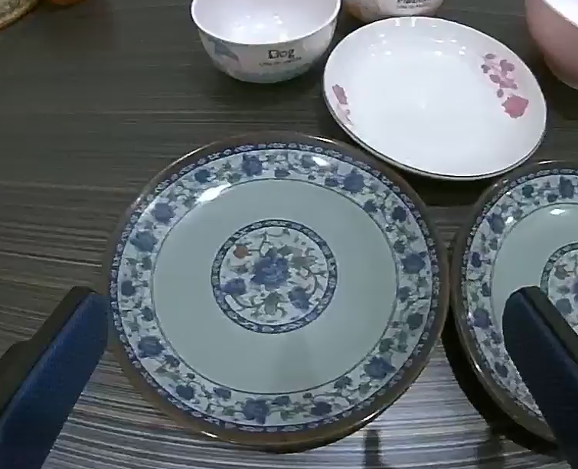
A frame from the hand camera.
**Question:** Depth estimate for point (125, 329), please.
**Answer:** 0.248 meters

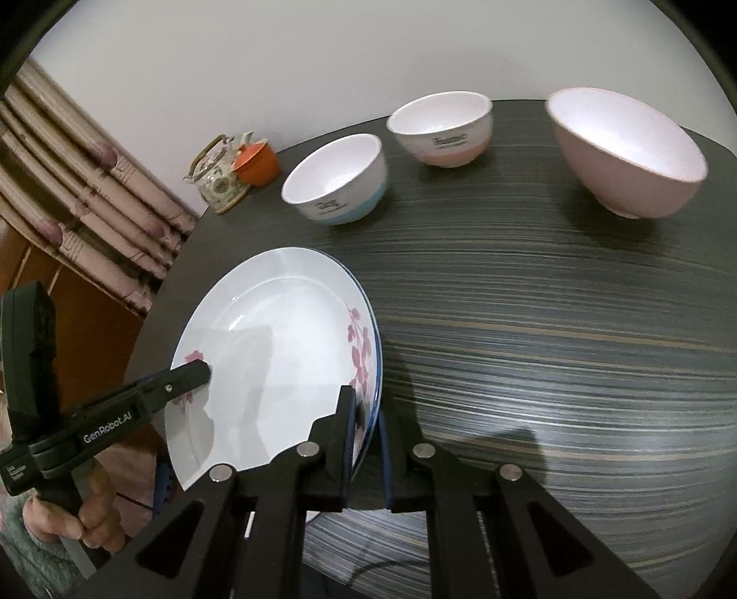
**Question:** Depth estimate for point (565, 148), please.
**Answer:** 0.144 meters

